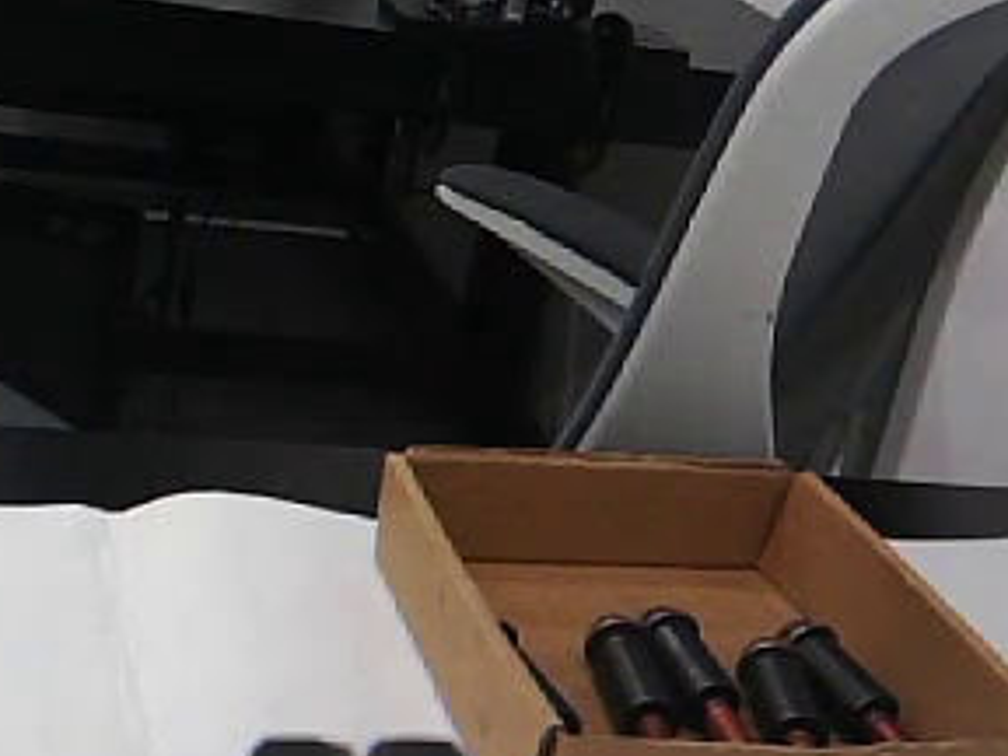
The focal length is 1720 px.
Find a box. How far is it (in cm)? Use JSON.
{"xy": [537, 544], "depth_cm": 58.6}
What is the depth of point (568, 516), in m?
0.58
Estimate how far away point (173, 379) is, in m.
2.18
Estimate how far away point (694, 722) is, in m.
0.50
